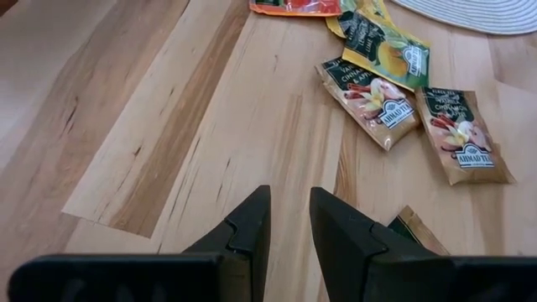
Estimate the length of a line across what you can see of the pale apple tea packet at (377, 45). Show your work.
Actual span ~ 7.3 cm
Opposite edges: (346, 31), (428, 69)
Span in pixels = sqrt((428 - 346)**2 + (69 - 31)**2) = 90 px
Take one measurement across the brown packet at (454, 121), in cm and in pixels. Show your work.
Actual span ~ 7.5 cm
Opposite edges: (439, 88), (482, 182)
Span in pixels = sqrt((482 - 439)**2 + (182 - 88)**2) = 103 px
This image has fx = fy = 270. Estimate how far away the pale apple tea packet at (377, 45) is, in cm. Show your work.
Distance from the camera = focal length * actual span / span in pixels = 270 * 7.3 / 90 = 21.9 cm
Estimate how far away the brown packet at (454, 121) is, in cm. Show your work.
Distance from the camera = focal length * actual span / span in pixels = 270 * 7.5 / 103 = 19.7 cm
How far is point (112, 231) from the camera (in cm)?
12.8
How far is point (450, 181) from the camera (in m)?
0.176
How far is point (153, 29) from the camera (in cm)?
18.4
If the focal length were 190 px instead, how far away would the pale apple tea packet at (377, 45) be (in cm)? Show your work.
Distance from the camera = focal length * actual span / span in pixels = 190 * 7.3 / 90 = 15.4 cm
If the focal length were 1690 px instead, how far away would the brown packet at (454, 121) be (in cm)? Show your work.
Distance from the camera = focal length * actual span / span in pixels = 1690 * 7.5 / 103 = 123.1 cm
